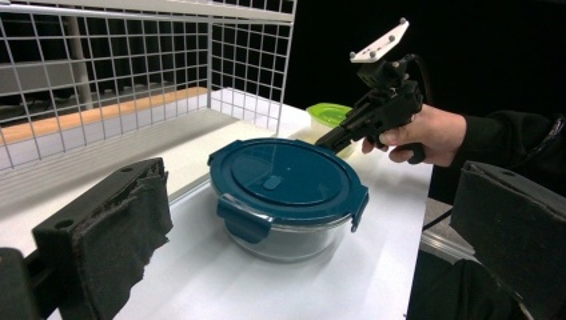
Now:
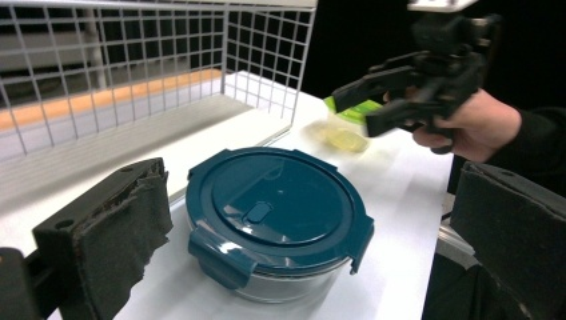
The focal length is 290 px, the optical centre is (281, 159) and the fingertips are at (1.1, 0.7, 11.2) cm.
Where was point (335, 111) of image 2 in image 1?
[319, 118]
